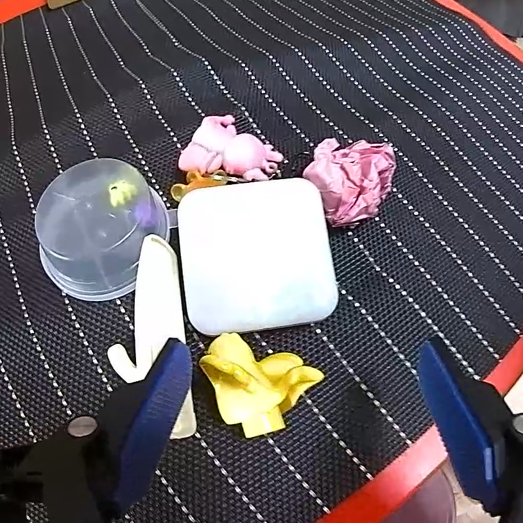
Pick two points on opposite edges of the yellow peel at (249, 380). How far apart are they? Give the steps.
Actual size ≈ 3.3 cm
Edges: (206, 351), (289, 408)
Size in pixels = √((289 - 206)² + (408 - 351)²) = 101 px
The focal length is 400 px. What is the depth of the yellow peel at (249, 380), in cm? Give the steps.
Distance = focal length × actual size / size in pixels = 400 × 3.3 / 101 = 13.1 cm
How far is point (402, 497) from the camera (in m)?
0.122
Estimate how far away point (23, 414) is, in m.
0.113
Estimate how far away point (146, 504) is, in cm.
10.7
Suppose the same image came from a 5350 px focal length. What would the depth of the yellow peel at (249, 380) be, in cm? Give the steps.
Distance = focal length × actual size / size in pixels = 5350 × 3.3 / 101 = 174.8 cm
